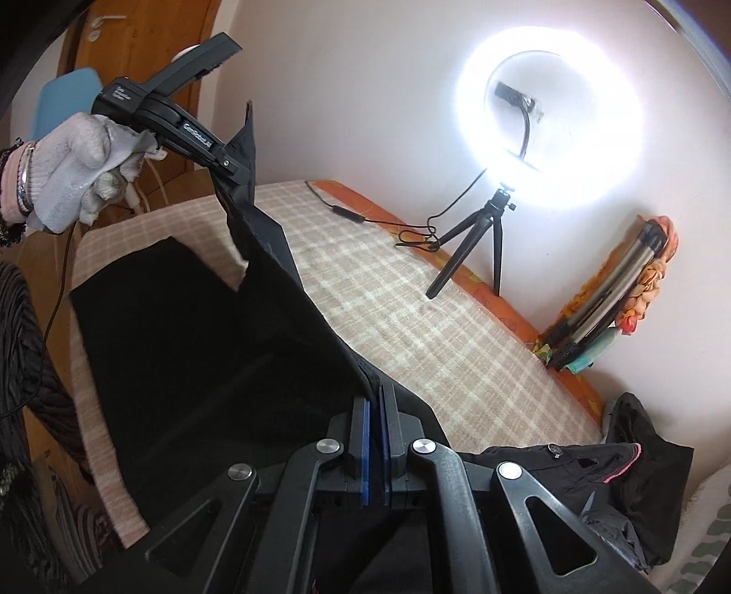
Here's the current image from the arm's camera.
### What's the depth of the spot at pixel x=310, y=156 in this frame? (Unit: centimeters) Leave out the unit.
67.4

### Which one is closer to the lens, the spot at pixel x=465, y=151 or the spot at pixel x=478, y=383, in this image?
spot at pixel x=478, y=383

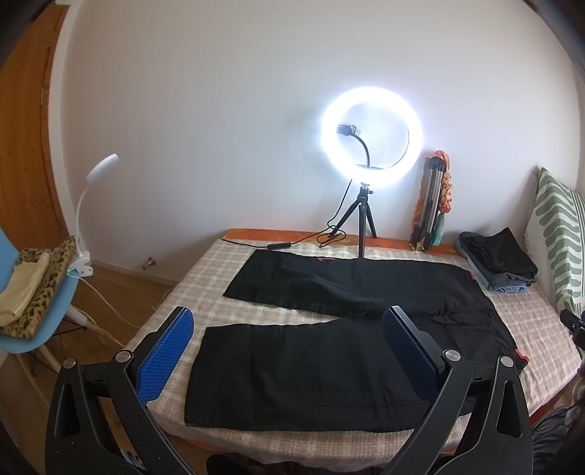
### What's the depth of the spot at pixel x=445, y=265 in this frame? (Unit: centimeters) Leave out the unit.
52.4

### Which one is closer to the lens, the spot at pixel x=417, y=213 or the spot at pixel x=268, y=309, in this image?
spot at pixel x=268, y=309

